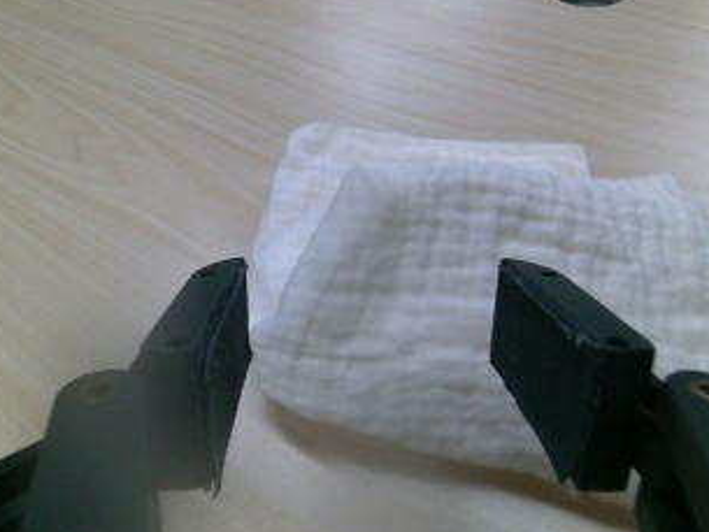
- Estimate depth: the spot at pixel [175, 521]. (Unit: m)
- I'd estimate 0.162 meters.
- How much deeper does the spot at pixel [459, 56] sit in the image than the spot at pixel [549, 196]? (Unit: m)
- Around 0.132 meters, I think.
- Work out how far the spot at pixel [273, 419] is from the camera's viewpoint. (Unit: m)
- Its depth is about 0.180 meters.
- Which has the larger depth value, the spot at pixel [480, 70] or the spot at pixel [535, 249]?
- The spot at pixel [480, 70] is farther.
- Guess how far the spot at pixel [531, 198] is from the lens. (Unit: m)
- Looks like 0.161 meters.
